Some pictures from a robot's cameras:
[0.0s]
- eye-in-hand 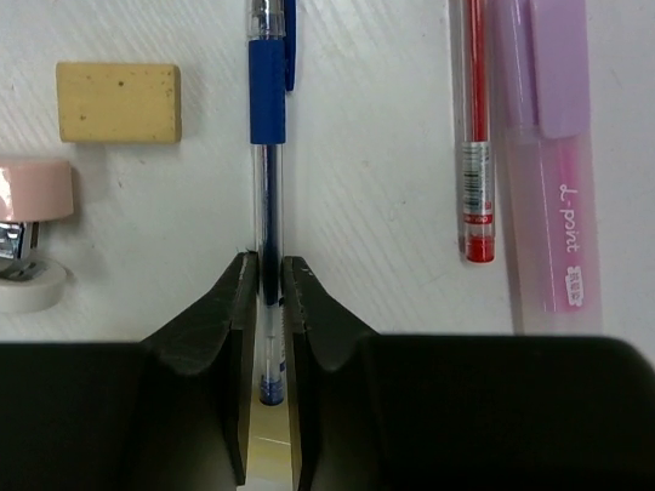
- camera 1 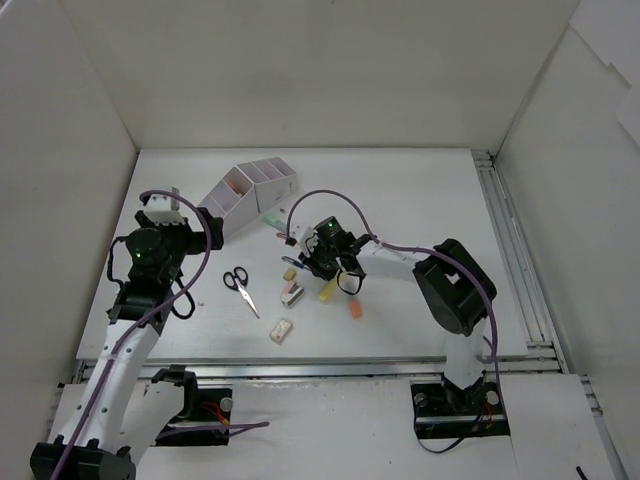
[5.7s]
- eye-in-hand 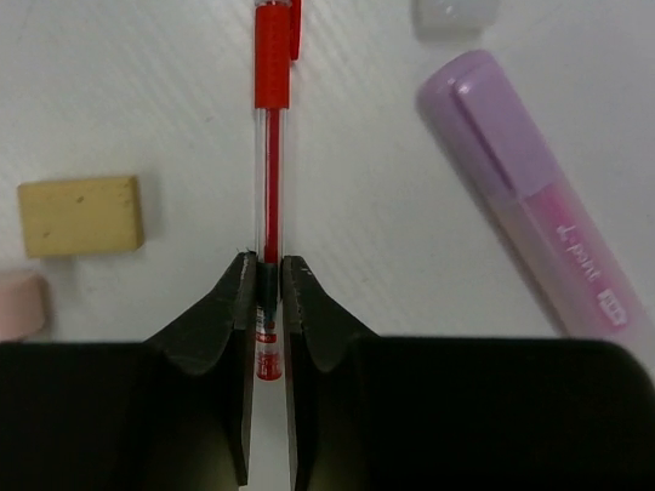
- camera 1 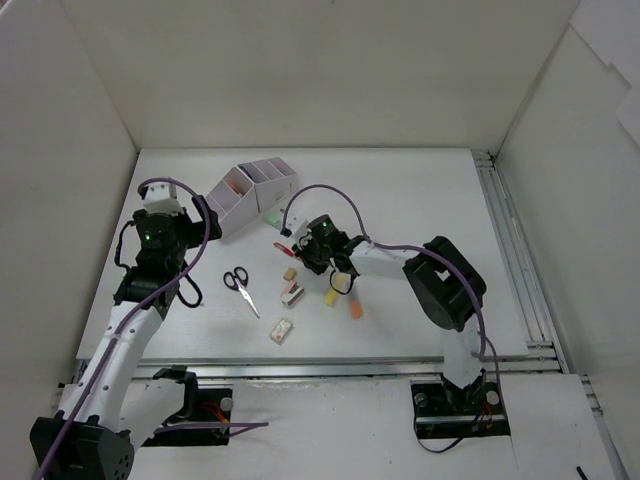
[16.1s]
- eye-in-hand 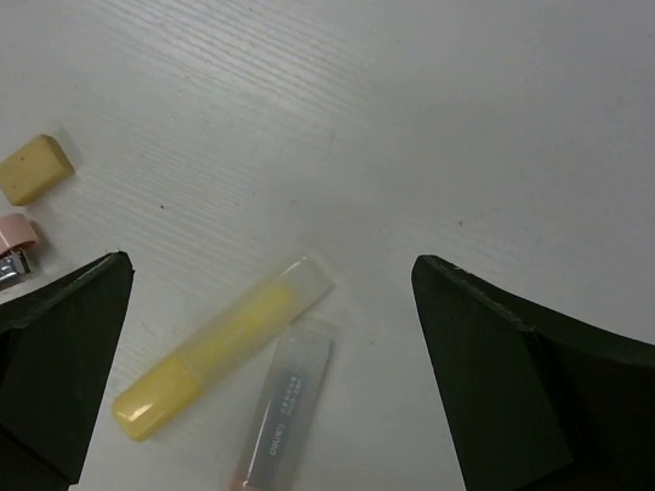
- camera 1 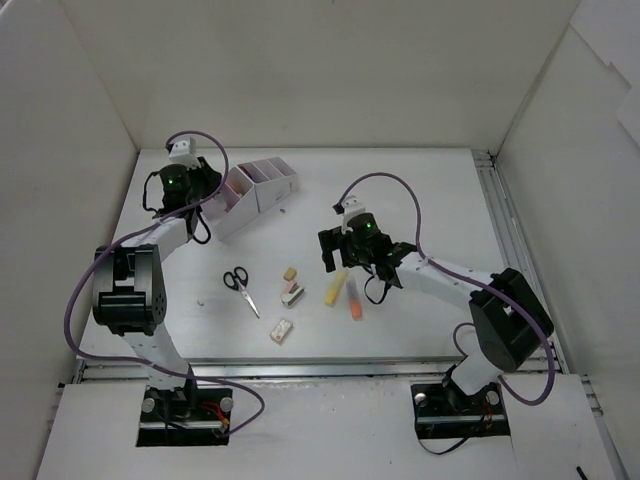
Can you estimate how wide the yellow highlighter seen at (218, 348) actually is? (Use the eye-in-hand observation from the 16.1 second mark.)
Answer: I'd estimate 2.5 centimeters.
